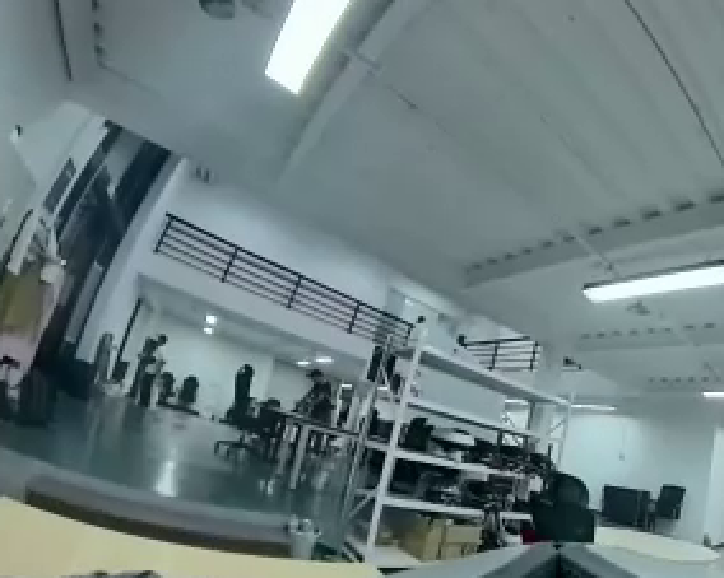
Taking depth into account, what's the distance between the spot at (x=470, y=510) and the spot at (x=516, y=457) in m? About 0.75 m
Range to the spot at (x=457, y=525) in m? About 2.74 m
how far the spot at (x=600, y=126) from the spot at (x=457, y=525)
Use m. About 3.06 m
